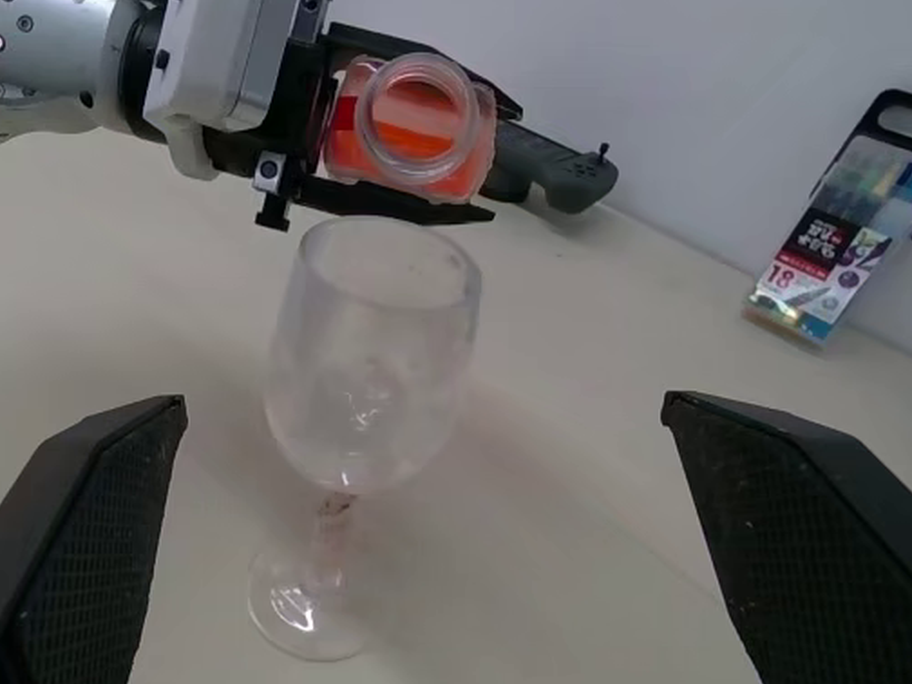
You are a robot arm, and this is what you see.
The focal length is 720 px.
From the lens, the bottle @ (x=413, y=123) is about 22.6 cm away.
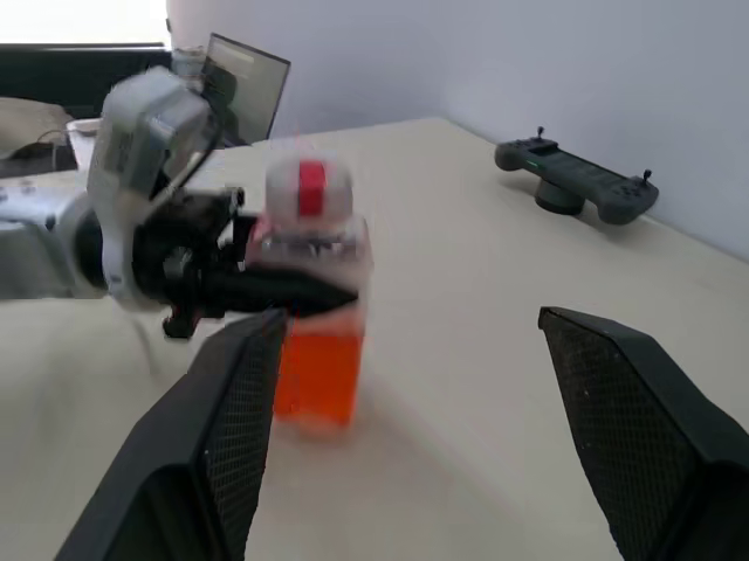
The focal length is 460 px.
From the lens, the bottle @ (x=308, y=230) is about 21.0 cm away.
